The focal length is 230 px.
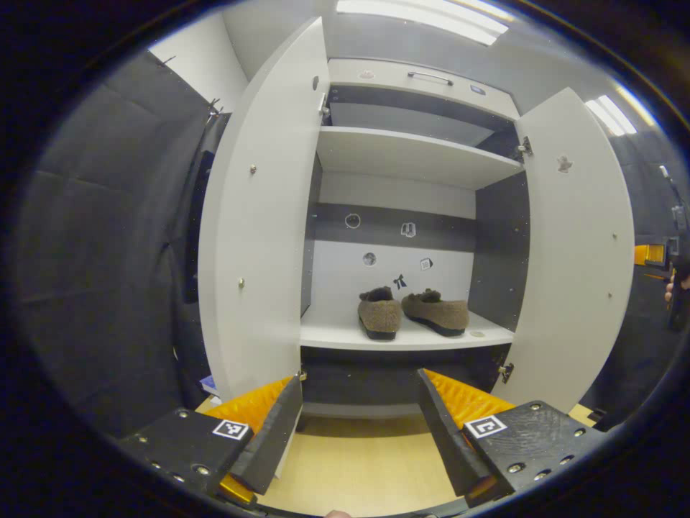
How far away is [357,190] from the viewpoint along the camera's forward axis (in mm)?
665

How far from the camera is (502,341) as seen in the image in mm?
409

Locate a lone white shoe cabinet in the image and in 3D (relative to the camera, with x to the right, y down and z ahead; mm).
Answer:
(412, 155), at (161, -288, 490)

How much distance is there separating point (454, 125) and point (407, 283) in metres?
0.59

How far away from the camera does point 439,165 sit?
521 millimetres

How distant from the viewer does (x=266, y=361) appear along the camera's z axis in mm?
228

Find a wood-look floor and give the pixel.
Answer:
(358, 467)

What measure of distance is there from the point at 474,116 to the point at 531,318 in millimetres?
616

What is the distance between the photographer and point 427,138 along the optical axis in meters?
0.41

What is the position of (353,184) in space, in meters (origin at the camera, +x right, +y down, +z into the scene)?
(0.024, -0.256, 0.663)

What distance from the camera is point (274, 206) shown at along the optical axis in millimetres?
241

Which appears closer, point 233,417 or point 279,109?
point 233,417

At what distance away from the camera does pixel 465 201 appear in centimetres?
66.6

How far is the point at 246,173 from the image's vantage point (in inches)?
6.28

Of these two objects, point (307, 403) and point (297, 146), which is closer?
point (297, 146)

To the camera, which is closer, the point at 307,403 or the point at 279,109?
the point at 279,109

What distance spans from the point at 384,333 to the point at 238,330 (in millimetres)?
332

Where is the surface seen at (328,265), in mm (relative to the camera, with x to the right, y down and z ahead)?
(-51, 23, 690)

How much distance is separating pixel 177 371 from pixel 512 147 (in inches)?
60.35
